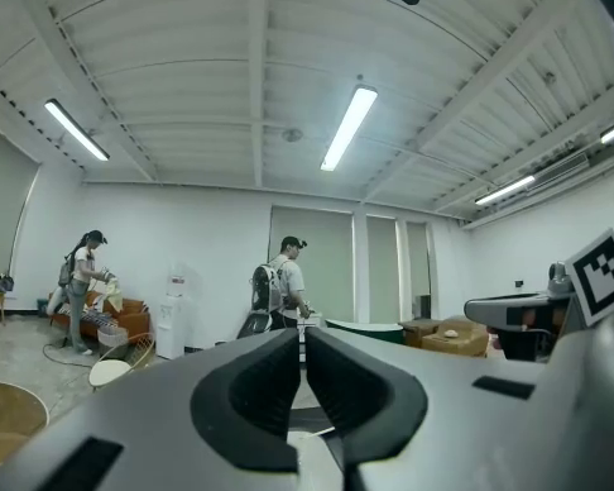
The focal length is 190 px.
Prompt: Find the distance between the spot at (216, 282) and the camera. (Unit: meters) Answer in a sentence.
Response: The spot at (216, 282) lies at roughly 2.72 meters from the camera.

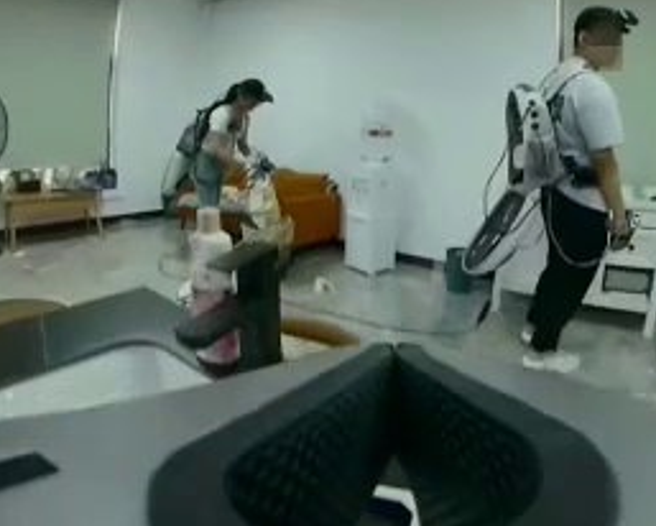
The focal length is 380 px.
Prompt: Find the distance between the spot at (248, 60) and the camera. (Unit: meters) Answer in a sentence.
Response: The spot at (248, 60) lies at roughly 3.75 meters from the camera.

